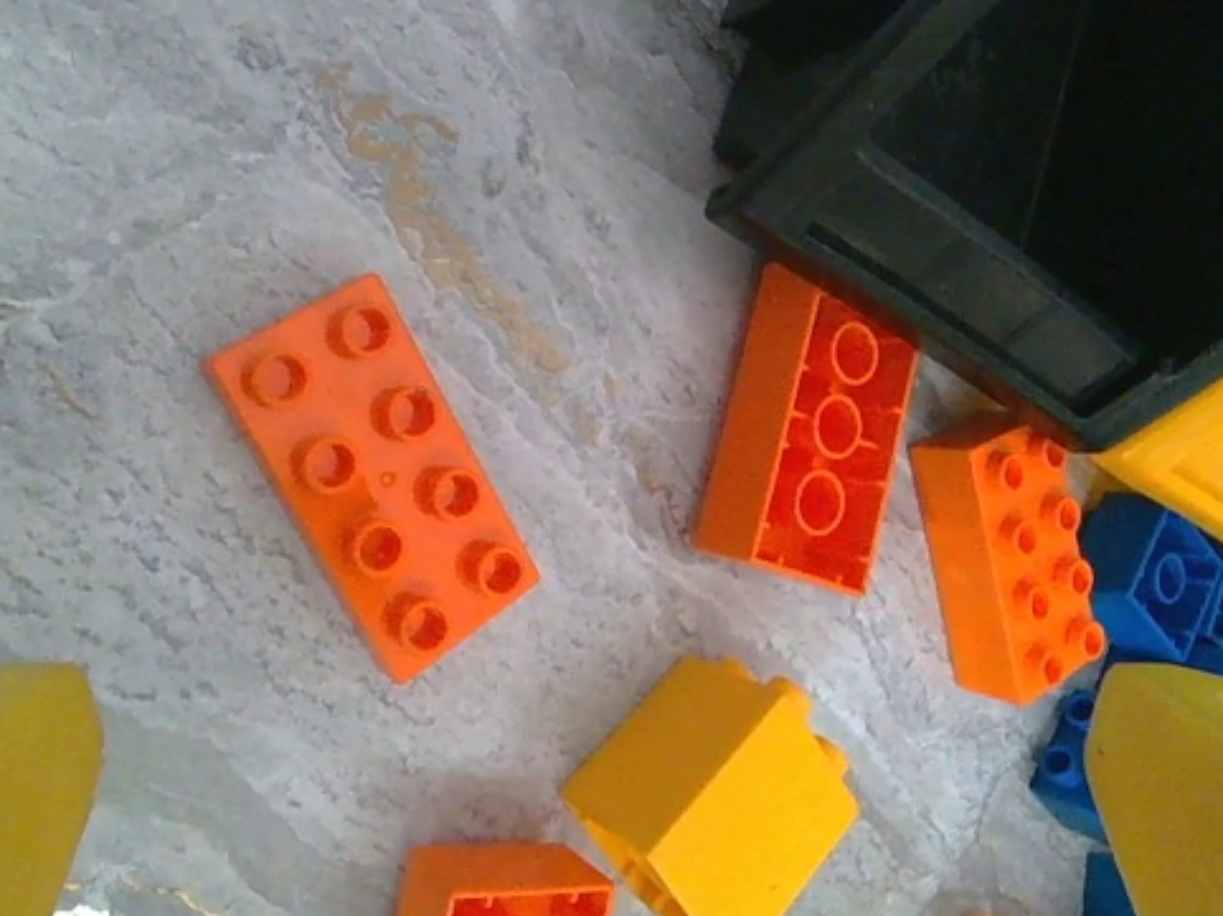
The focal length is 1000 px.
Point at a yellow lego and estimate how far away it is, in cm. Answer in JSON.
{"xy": [714, 800], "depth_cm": 17.2}
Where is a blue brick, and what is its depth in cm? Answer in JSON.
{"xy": [1059, 782], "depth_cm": 25.5}
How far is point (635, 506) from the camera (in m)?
0.20
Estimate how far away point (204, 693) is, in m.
0.16
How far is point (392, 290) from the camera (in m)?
0.18
